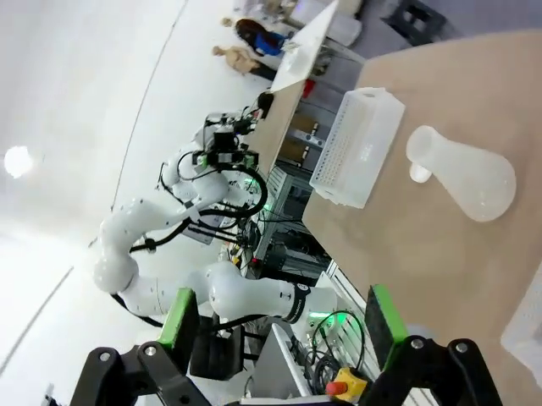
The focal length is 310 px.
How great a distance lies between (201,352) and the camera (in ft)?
8.279

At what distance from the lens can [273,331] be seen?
1.127 meters

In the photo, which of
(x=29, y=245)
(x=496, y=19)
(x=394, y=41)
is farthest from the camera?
(x=29, y=245)

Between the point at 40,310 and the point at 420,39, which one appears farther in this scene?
the point at 40,310

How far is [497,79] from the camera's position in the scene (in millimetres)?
395

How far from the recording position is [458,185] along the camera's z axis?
1.083 ft

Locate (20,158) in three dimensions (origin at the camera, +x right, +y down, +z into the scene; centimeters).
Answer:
(-359.0, -69.7, 328.3)

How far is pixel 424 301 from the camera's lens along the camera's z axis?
0.443 m

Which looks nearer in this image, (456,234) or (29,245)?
(456,234)

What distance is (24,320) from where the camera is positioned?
2058 millimetres

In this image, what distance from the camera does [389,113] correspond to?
633mm

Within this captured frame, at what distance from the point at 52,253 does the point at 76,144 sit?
1.492 m

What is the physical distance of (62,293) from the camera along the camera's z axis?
8.807 feet

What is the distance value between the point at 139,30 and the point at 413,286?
4.093 m

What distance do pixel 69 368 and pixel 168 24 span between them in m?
3.931

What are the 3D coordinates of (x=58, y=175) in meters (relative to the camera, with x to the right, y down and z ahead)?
(-3.024, -0.451, 3.575)

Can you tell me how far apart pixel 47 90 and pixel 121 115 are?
1237mm

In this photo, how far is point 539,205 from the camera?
0.290 m

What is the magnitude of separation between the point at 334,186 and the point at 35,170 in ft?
14.613

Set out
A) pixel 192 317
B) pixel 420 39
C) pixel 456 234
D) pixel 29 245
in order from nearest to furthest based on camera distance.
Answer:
1. pixel 192 317
2. pixel 456 234
3. pixel 420 39
4. pixel 29 245

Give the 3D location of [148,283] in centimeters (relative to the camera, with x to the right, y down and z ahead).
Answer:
(-33.8, 20.8, 77.4)

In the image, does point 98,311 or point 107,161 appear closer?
point 98,311

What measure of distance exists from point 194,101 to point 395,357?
394.3 centimetres
